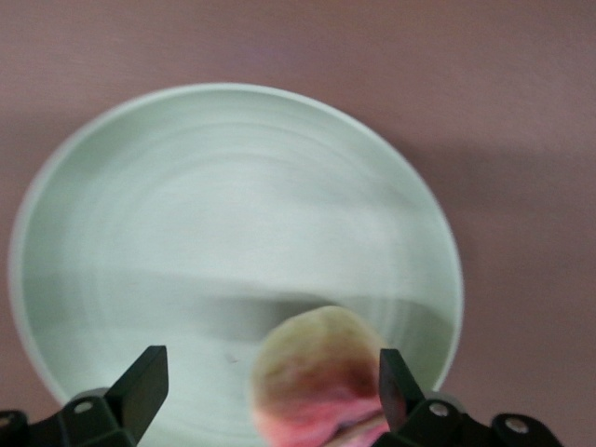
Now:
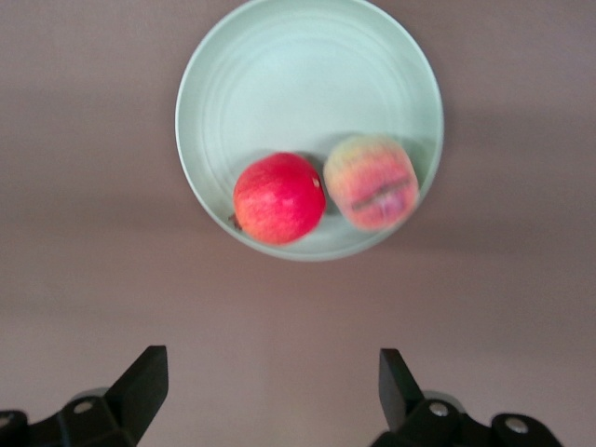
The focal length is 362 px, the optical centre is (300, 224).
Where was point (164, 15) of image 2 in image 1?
[15, 113]
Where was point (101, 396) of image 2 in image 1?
on the gripper
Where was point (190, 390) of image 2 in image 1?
out of view
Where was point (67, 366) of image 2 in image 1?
out of view
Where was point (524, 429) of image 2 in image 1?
on the gripper
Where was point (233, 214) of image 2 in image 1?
hidden
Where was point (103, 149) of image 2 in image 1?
out of view
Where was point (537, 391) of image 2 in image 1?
out of view
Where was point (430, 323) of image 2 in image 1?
out of view
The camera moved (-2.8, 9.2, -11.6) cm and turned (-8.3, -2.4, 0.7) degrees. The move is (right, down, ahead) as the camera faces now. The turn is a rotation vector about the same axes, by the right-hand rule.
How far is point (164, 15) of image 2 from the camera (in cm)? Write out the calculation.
In image 1: (15, 113)
Lens distortion: small
With the camera's turn undone = (15, 113) rotated by (8.3, 2.4, -0.7) degrees = (22, 61)
Disparity in x = 22 - 164 = -142 px
Pixels from centre = 22 - 300 = -278 px
Depth = (focal length × move right - pixels from centre × move ahead) / disparity = (362 × (-2.8) - (-278) × (-11.6)) / (-142) = (-1013.6 - 3224.8) / (-142) = -4238.4 / (-142) = 29.8 cm
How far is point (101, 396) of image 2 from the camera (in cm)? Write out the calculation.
In image 1: it moves with the camera, so can't triangulate
Depth ≈ 11.2 cm
